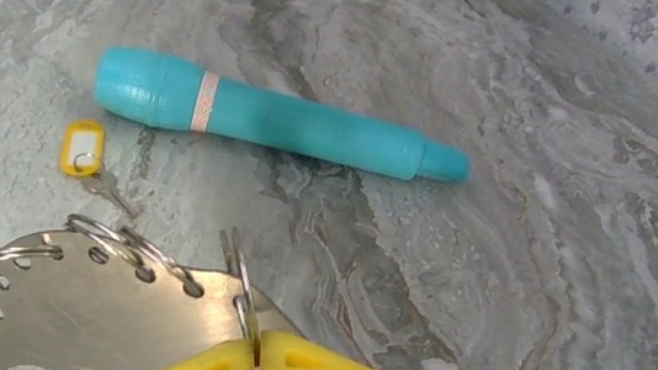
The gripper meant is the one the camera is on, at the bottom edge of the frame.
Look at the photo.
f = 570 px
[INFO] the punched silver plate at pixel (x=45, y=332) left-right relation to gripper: left
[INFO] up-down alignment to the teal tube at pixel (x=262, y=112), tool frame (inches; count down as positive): 2.0
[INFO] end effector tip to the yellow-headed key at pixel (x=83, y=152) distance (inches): 9.8
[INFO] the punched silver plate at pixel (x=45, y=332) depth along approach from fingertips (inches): 0.5
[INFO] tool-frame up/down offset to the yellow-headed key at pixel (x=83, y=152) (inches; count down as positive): 2.6
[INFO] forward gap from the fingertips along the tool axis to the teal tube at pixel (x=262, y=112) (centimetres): 24.5
